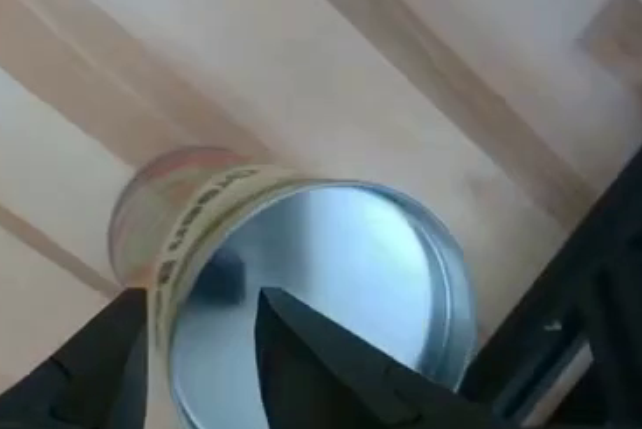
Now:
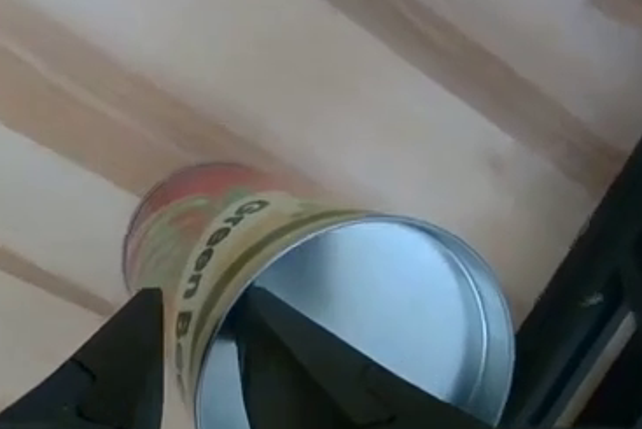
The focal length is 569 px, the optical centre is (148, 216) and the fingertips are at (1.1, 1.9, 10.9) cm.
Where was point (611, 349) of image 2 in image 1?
[564, 382]
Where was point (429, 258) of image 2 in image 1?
[401, 230]
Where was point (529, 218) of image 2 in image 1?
[502, 243]
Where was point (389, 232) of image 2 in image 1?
[364, 198]
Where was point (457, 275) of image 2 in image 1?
[427, 252]
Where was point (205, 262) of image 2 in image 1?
[192, 219]
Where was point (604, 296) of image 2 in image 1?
[562, 326]
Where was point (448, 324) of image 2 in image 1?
[415, 301]
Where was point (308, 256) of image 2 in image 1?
[287, 217]
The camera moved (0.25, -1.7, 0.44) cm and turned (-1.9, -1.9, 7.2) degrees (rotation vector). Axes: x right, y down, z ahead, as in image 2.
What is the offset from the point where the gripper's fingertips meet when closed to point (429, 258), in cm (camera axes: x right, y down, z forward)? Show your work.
In image 1: (401, 230)
Lens distortion: small
Without the rotation = (401, 230) rotated by (1.9, 1.9, -7.2) degrees = (423, 178)
Disparity in y = 178 - 258 = -80 px
Pixels from centre = 178 - 216 = -38 px
Depth = (focal length * move down - pixels from centre * move ahead) / disparity = (569 * (-1.7) - (-38) * 0.44) / (-80) = (-967.3 - (-16.72)) / (-80) = -950.58 / (-80) = 11.9 cm
Right of the camera = (x - centre x) * depth / focal length = (429 - 148) * 11.9 / 569 = 5.9 cm
Down from the camera = (y - centre y) * depth / focal length = (258 - 216) * 11.9 / 569 = 0.9 cm
Offset = (right, down, depth) - fingertips = (5.9, 0.9, 11.9) - (1.1, 1.9, 10.9) = (4.8, -1.0, 1.0) cm
If I closed now, would that point be between the fingertips? maybe
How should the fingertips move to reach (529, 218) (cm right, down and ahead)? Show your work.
In image 1: (502, 243)
Lens distortion: small
Without the rotation = (502, 243) rotated by (1.9, 1.9, -7.2) degrees = (528, 178)
Disparity in y = 178 - 218 = -40 px
Pixels from centre = 178 - 216 = -38 px
Depth = (focal length * move down - pixels from centre * move ahead) / disparity = (569 * (-1.7) - (-38) * 0.44) / (-40) = (-967.3 - (-16.72)) / (-40) = -950.58 / (-40) = 23.8 cm
Right of the camera ≈ 16.1 cm
Down from the camera ≈ 0.1 cm
Offset = (right, down, depth) - fingertips = (16.1, 0.1, 23.8) - (1.1, 1.9, 10.9) = (15.0, -1.8, 12.9) cm
If I closed now, would that point be between the fingertips? no
